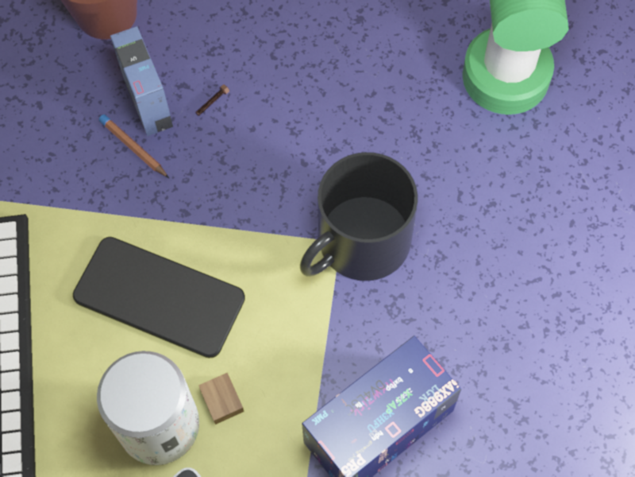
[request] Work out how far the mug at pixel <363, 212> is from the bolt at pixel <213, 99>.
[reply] 19.9 centimeters
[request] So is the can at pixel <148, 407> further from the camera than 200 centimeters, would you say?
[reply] nope
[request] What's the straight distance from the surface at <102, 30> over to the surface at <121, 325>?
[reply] 32.0 centimeters
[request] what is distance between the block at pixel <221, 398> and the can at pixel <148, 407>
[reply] 11.2 centimeters
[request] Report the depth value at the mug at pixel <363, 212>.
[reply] 111.4 centimeters
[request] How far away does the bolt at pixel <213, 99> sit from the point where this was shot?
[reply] 116.5 centimeters
